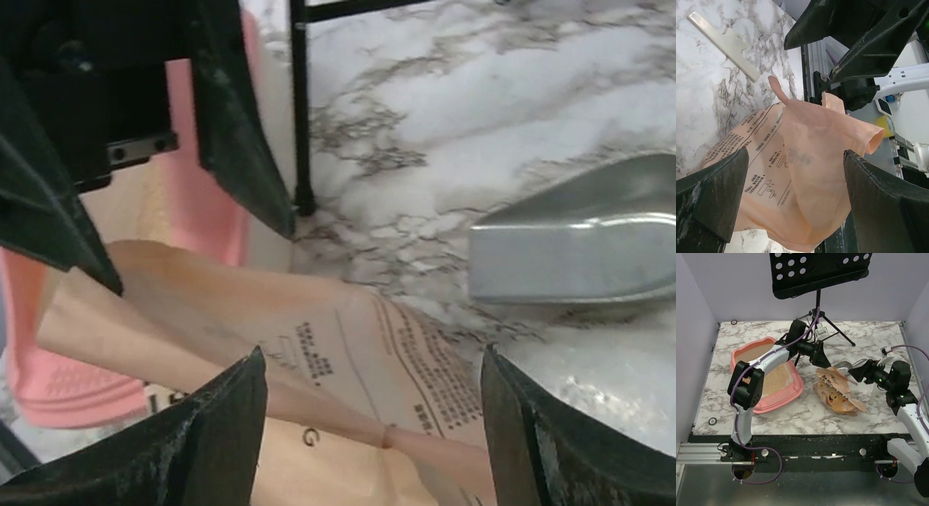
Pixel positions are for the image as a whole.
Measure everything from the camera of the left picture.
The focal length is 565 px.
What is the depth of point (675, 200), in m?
0.297
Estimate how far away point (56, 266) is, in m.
0.199
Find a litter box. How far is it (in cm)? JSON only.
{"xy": [65, 369], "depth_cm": 44.0}
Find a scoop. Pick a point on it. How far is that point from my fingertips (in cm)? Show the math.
Where the fingertips would meet: at (372, 367), depth ≈ 14.9 cm
Scoop: at (600, 233), depth ≈ 33.0 cm
Ahead = object depth - fingertip depth = 33.0 - 14.9 = 18.1 cm
Right of the fingertips ≈ 12.7 cm
Down from the fingertips ≈ -5.5 cm
Distance = sqrt(ahead^2 + right^2 + down^2) = sqrt(18.1^2 + 12.7^2 + (-5.5)^2) = 22.8 cm
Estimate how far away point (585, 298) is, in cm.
32.0
